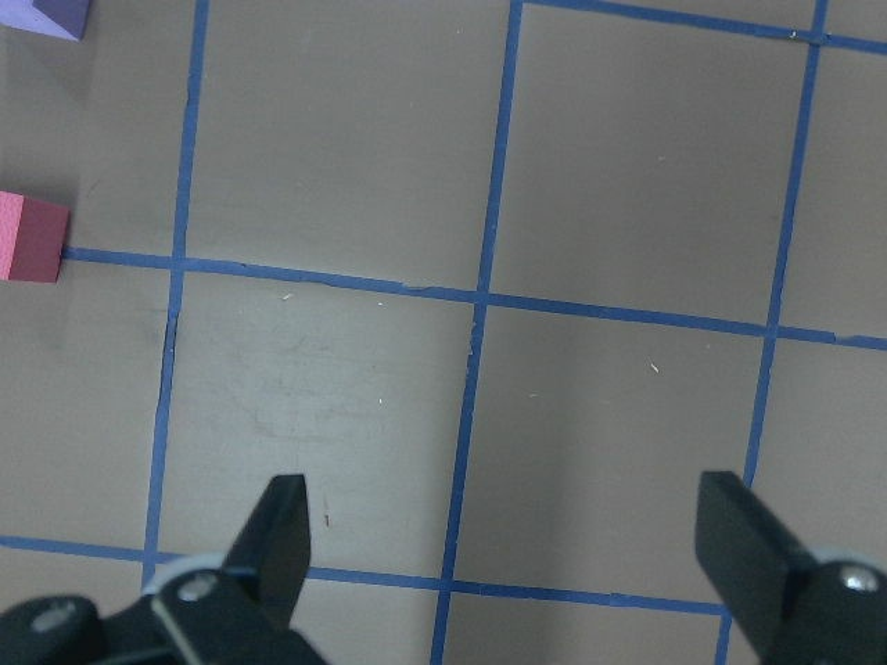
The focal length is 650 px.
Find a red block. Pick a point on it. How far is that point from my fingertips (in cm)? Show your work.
Where the fingertips would meet: pixel (501, 487), depth ≈ 15.9 cm
Red block: pixel (32, 238), depth ≈ 46.7 cm
Forward = object depth - fingertip depth = 46.7 - 15.9 = 30.8 cm
Right of the fingertips ≈ -31.7 cm
Down from the fingertips ≈ -10.5 cm
Total distance = √(forward² + right² + down²) = √(30.8² + (-31.7)² + (-10.5)²) = 45.4 cm
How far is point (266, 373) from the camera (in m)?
0.516
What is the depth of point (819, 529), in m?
0.544
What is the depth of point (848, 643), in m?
0.079
